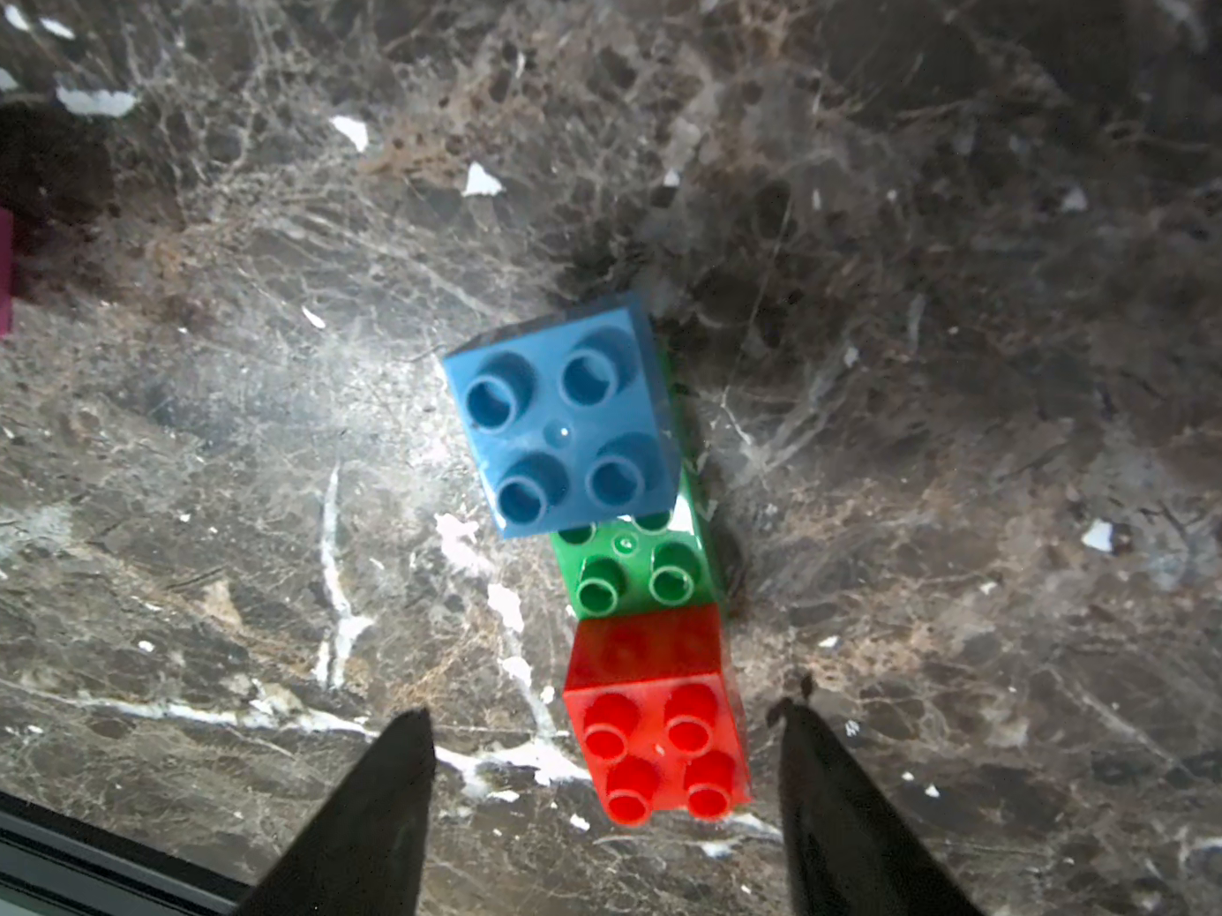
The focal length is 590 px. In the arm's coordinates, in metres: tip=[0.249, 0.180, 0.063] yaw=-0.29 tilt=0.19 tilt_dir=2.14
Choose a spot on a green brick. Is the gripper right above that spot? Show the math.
Green brick: pixel (636, 573)
Going straight down, the gripper lands at: (621, 604)
Offset right in the image: about 0.002 m
Offset up in the image: about 0.006 m
Image right, in the arm's axes = (cos(yaw), sin(yaw)) = (cos(-0.29), sin(-0.29)) = (0.958, -0.286)
Image up, in the arm's axes = (-sin(yaw), cos(yaw)) = (0.286, 0.958)
Move = offset right * image right + offset up * image up = 0.002 * (0.958, -0.286) + 0.006 * (0.286, 0.958) = (0.004, 0.005) m
Target = tip + move = (0.249, 0.180) + (0.004, 0.005) = (0.253, 0.185) m
Distance to move = sqrt(0.004^2 + 0.005^2) = 0.006 m
Lined up (within 0.02 m)? 0.006 < 0.02, so yes
